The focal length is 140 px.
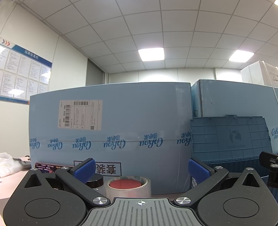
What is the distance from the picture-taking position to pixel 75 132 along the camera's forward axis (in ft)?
1.115

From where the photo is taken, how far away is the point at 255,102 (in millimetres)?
284

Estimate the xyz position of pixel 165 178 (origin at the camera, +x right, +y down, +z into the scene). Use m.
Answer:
(0.064, 0.158, 0.315)

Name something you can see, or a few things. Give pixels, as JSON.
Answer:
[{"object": "white plastic bag", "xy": [6, 164]}, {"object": "black-capped jar", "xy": [94, 180]}]

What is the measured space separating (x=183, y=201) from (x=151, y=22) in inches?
103.43

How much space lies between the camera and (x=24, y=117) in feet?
4.978

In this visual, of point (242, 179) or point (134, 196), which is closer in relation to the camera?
point (242, 179)

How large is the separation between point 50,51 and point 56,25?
1.647 ft

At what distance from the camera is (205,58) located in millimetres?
3279

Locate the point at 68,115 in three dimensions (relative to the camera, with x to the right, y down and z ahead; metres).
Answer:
(-0.188, 0.003, 0.345)

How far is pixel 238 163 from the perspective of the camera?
226mm

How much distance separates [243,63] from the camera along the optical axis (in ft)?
10.246

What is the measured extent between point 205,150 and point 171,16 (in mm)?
2397

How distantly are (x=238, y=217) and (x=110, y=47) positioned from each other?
333.0cm

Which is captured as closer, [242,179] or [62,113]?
[242,179]

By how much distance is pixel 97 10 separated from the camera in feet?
5.713

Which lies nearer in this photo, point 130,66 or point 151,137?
point 151,137

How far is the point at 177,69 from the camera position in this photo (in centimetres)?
401.3
